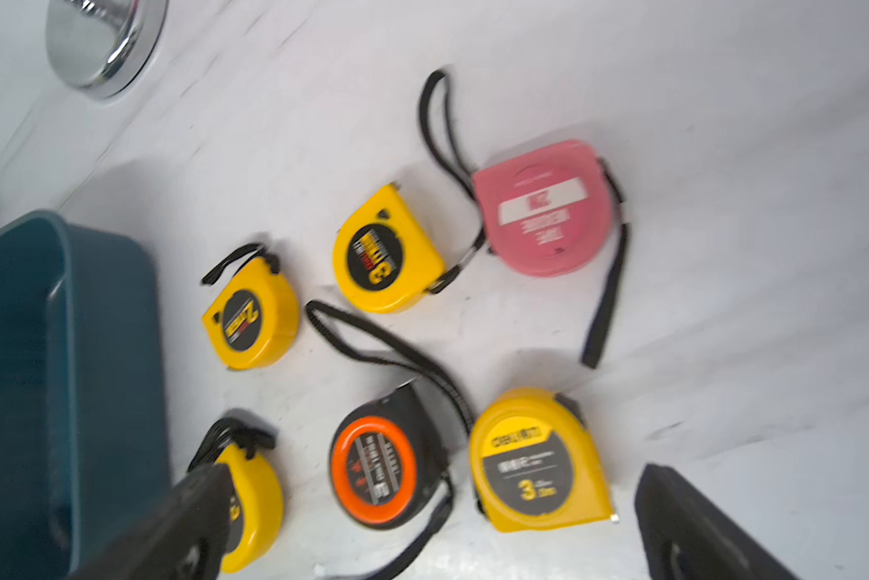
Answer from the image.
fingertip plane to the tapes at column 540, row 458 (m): 0.06
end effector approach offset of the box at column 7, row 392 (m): 0.19
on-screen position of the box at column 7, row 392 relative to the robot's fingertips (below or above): above
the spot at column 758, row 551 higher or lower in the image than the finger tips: lower
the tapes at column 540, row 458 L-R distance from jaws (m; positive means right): +0.04
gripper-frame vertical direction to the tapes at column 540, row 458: down
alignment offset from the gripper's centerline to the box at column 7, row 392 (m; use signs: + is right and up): [-0.35, -0.16]
